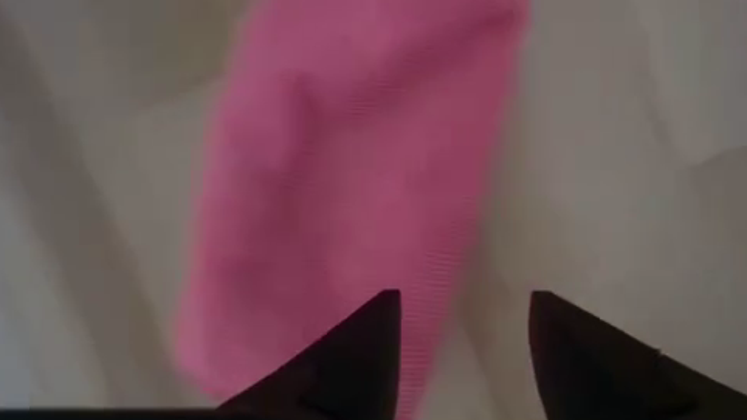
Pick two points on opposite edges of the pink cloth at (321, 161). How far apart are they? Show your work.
Physical size ≈ 9.6 cm
Endpoints: (211, 133), (478, 202)
Size in the image = √((478 - 211)² + (202 - 133)²) = 276 px
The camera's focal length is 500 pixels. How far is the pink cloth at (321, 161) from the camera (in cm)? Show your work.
Distance = focal length · physical size / size in the image = 500 · 9.6 / 276 = 17.4 cm
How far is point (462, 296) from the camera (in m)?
0.184
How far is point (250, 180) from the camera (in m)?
0.171
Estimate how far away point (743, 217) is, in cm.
18.1
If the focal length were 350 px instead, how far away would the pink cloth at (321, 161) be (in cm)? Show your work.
Distance = focal length · physical size / size in the image = 350 · 9.6 / 276 = 12.2 cm
